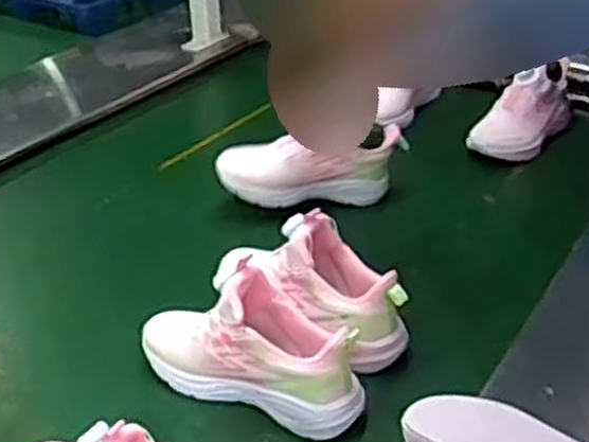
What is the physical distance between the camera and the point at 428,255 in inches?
42.62

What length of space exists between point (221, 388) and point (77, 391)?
0.164 meters

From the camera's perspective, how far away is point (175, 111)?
5.319 feet

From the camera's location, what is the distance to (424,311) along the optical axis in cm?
95.1

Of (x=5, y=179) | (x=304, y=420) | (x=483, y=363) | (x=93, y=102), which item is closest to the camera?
(x=304, y=420)

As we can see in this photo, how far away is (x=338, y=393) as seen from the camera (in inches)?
30.73

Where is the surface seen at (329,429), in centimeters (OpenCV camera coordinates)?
(3.4, 20.1, 79.3)

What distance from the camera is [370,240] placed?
112.7 centimetres

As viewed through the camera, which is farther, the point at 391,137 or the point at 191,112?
the point at 191,112

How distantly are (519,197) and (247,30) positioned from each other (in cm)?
70.6

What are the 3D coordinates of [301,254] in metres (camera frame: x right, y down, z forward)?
(0.008, 0.036, 0.872)

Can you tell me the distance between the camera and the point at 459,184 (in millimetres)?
1201

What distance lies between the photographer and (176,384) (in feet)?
2.807

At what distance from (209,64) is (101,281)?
28.42 inches

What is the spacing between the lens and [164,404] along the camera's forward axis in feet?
2.801

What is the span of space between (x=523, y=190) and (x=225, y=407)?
590mm

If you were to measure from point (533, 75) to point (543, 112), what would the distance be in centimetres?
6.0

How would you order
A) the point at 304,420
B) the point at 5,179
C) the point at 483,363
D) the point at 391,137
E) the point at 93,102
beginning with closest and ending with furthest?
the point at 304,420, the point at 483,363, the point at 391,137, the point at 5,179, the point at 93,102

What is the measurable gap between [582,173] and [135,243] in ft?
2.151

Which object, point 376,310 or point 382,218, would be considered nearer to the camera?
point 376,310

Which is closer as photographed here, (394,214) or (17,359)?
(17,359)

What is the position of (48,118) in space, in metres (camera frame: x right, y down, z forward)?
(-0.386, -0.161, 1.348)

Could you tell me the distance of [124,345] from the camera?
96.0 cm
